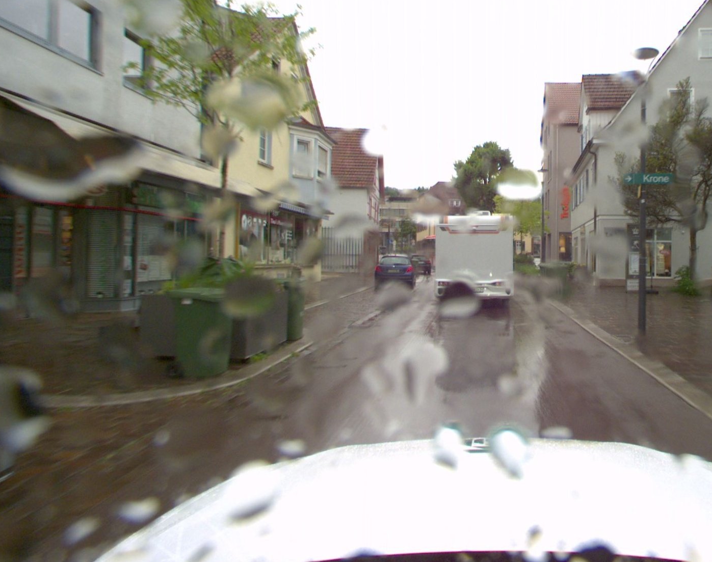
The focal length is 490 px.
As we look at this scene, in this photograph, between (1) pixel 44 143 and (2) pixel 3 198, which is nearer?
(1) pixel 44 143

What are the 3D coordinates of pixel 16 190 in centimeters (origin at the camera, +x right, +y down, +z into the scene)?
(-590, -167, 1067)

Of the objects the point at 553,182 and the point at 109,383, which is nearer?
the point at 109,383

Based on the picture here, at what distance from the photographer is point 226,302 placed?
6.82m

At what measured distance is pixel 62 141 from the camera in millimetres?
10188

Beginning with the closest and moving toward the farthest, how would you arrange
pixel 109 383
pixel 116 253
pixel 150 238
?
pixel 109 383 → pixel 116 253 → pixel 150 238

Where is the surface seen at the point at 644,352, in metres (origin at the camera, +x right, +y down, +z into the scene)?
(4.13, 1.05, 6.43)

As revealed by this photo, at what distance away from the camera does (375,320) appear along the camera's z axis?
38.7 ft

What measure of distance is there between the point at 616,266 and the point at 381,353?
15899 millimetres

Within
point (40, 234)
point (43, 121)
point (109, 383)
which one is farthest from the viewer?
point (40, 234)

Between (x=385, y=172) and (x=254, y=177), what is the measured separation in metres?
25.1

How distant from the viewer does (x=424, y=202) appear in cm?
7788

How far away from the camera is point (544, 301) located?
47.5ft

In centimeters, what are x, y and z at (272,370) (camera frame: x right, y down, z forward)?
(-102, 118, 725)

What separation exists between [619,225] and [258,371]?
17.7 meters

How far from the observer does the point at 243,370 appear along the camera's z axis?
730 cm

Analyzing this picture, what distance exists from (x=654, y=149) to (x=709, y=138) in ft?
6.74

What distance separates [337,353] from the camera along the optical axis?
8051 millimetres

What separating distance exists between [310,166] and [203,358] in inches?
595

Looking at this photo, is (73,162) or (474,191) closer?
(73,162)

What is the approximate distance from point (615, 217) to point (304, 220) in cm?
1327

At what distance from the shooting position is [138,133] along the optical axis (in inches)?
474

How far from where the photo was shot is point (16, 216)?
10757 millimetres
